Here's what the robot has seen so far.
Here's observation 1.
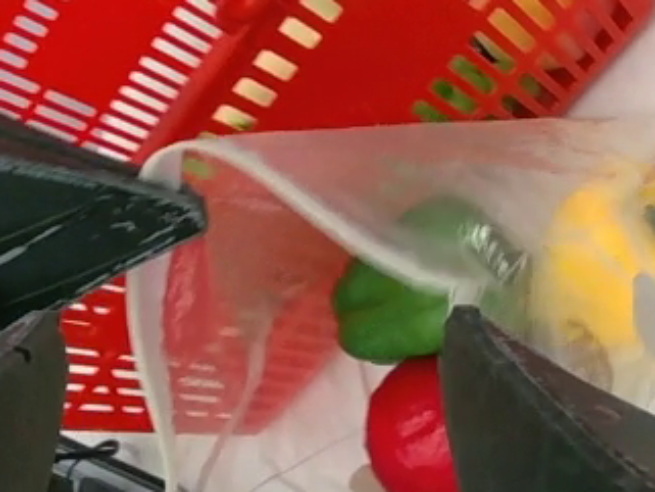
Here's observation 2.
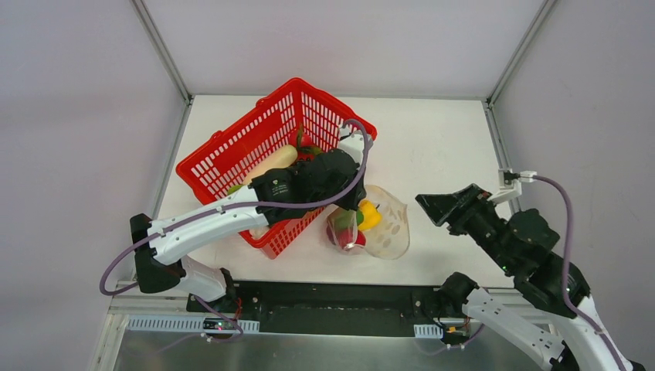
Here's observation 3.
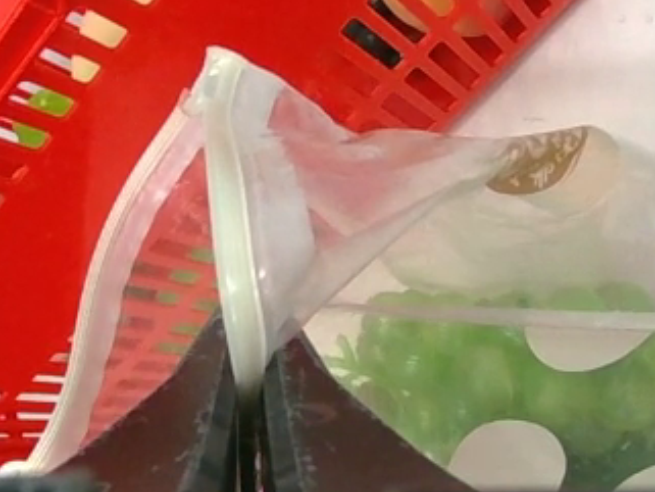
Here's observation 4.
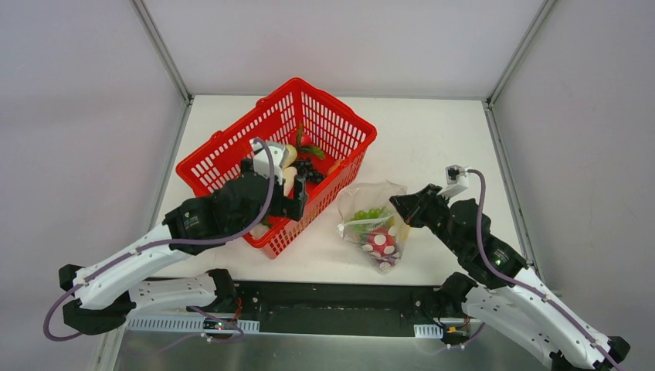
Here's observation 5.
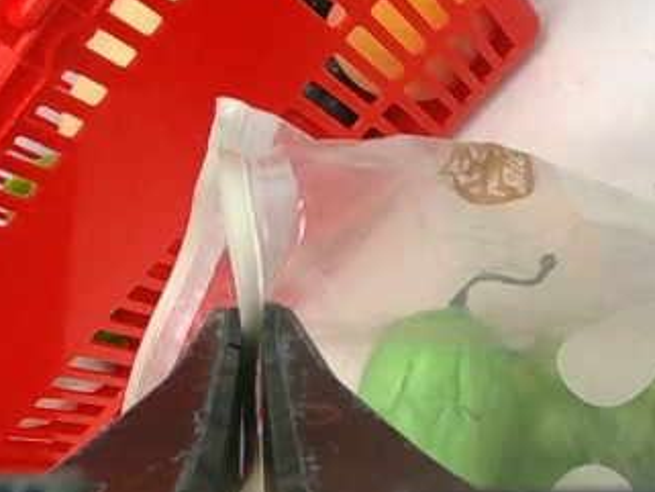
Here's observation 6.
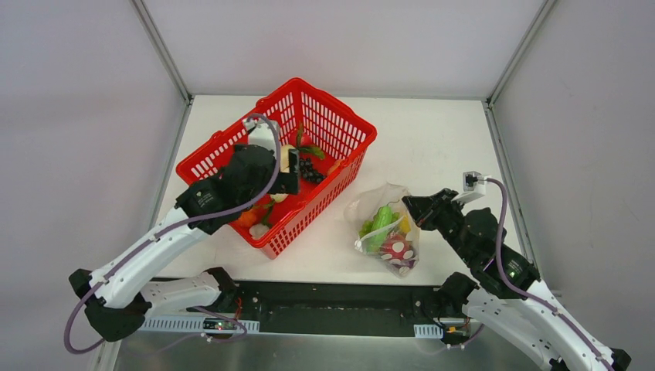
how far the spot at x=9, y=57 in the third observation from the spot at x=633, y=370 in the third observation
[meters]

Estimated: 0.196 m.

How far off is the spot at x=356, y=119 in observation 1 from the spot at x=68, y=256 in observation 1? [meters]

About 0.201 m, straight-line.

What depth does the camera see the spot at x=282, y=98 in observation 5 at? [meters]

0.368 m, roughly.

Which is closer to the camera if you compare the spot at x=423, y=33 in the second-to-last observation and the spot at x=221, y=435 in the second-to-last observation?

The spot at x=221, y=435 in the second-to-last observation, it seems.

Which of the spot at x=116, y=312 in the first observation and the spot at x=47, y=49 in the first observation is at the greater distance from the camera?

The spot at x=47, y=49 in the first observation is more distant.

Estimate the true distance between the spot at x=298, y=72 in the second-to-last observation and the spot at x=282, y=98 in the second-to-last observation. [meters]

I get 0.013 m.

